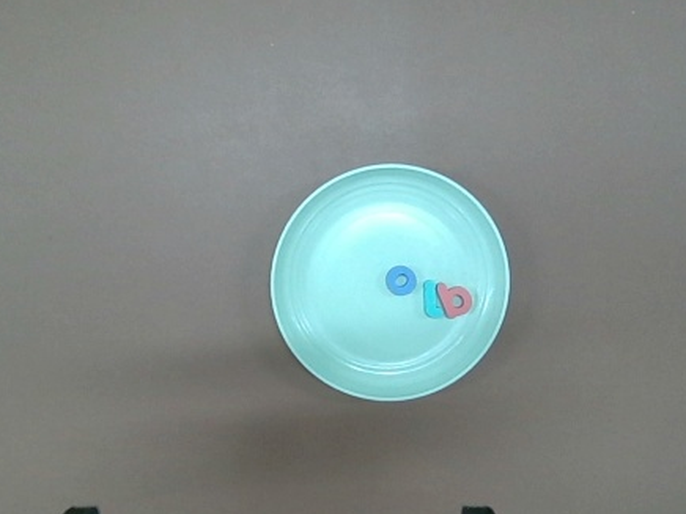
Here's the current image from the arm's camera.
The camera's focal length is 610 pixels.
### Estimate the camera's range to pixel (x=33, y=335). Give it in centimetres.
About 52.2 cm.

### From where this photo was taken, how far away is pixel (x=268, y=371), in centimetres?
About 53.1 cm.

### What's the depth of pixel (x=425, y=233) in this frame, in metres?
About 0.523 m.

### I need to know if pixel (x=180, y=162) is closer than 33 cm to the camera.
No.

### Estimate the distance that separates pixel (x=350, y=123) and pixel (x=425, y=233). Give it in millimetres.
About 113 mm.

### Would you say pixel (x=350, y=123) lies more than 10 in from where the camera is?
Yes.

